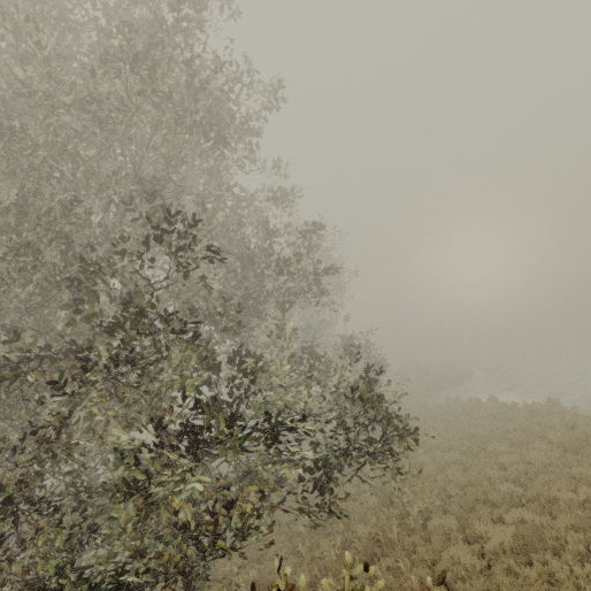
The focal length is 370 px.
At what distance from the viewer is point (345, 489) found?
14369 mm

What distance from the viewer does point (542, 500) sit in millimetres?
9848

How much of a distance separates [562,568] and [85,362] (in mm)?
9503

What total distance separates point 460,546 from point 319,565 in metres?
3.40

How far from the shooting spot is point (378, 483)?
13.6 m

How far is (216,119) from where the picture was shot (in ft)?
33.6

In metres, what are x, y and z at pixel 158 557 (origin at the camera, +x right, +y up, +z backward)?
(-2.22, -4.20, -5.78)

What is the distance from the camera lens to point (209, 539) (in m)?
4.35

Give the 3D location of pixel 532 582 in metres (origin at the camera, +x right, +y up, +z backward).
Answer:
(4.13, -5.01, -6.45)

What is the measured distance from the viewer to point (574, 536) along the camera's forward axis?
25.3ft

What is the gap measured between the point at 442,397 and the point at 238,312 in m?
30.0

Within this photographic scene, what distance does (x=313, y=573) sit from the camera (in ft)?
30.3

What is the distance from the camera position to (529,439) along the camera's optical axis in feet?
45.5

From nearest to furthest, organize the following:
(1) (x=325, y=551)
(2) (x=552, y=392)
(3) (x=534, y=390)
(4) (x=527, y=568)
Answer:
(4) (x=527, y=568) < (1) (x=325, y=551) < (2) (x=552, y=392) < (3) (x=534, y=390)

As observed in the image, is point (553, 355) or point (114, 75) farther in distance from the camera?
point (553, 355)

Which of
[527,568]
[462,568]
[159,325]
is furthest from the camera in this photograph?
[462,568]

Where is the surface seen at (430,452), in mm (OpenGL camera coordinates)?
(5758, -6747, -15824)

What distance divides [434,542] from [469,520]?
6.18 feet

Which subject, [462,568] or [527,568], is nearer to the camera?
[527,568]

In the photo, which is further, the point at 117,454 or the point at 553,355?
the point at 553,355

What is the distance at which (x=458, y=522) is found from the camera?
32.8ft
